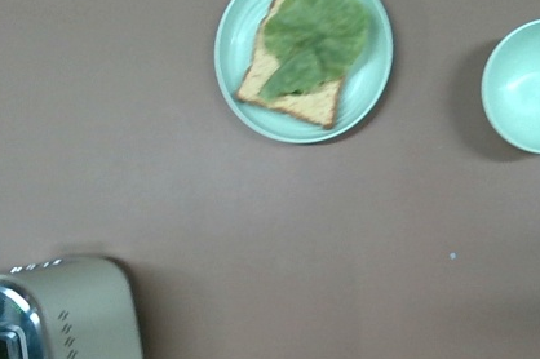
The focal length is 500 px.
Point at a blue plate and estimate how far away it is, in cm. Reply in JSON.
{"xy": [247, 9], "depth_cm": 57.1}
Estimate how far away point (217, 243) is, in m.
0.61
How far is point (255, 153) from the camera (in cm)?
59.6
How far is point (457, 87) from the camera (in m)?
0.56
